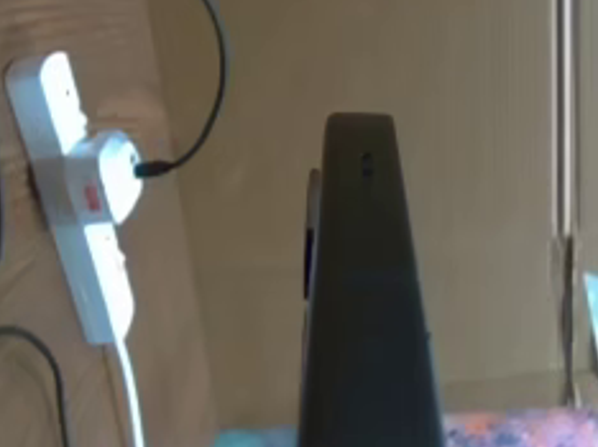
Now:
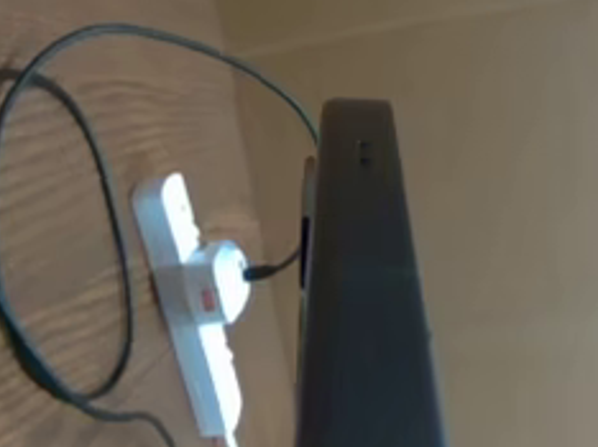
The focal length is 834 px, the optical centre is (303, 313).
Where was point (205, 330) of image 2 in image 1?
[91, 231]
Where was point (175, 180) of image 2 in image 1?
[57, 59]
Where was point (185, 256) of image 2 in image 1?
[67, 147]
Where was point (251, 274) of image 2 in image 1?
[145, 170]
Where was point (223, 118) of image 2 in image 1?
out of view
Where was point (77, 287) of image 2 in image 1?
out of view
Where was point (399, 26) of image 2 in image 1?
out of view
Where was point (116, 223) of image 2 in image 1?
out of view
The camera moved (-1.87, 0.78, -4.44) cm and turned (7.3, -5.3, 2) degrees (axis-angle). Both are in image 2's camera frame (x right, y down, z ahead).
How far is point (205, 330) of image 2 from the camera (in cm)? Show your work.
Same point in image 1: (91, 231)
Lens distortion: small
Corrected for the turn = (91, 231) rotated by (-7.3, 5.3, -2) degrees = (171, 344)
Parallax in x = 171 - 205 = -34 px
Pixels from centre = 171 - 303 = -132 px
Depth = (focal length * move right - pixels from centre * move ahead) / parallax = (834 * (-1.87) - (-132) * (-4.44)) / (-34) = (-1559.58 - 586.08) / (-34) = -2145.66 / (-34) = 63.1 cm
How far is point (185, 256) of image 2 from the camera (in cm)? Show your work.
Same point in image 1: (67, 147)
Lens distortion: small
Corrected for the turn = (67, 147) rotated by (-7.3, 5.3, -2) degrees = (148, 264)
Parallax in x = 148 - 185 = -37 px
Pixels from centre = 148 - 303 = -155 px
Depth = (focal length * move right - pixels from centre * move ahead) / parallax = (834 * (-1.87) - (-155) * (-4.44)) / (-37) = (-1559.58 - 688.2) / (-37) = -2247.78 / (-37) = 60.8 cm
